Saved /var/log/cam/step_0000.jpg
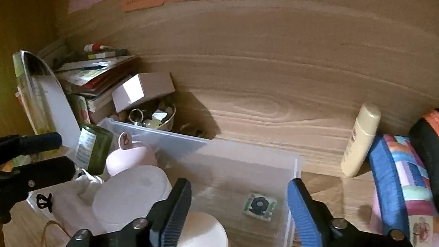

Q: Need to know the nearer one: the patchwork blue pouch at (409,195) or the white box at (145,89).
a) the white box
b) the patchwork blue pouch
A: b) the patchwork blue pouch
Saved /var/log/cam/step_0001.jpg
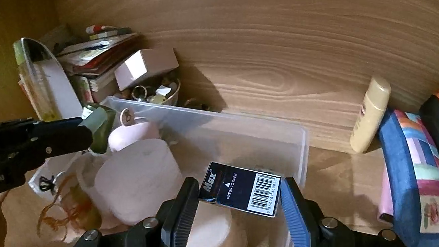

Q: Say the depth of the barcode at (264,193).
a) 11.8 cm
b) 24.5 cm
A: a) 11.8 cm
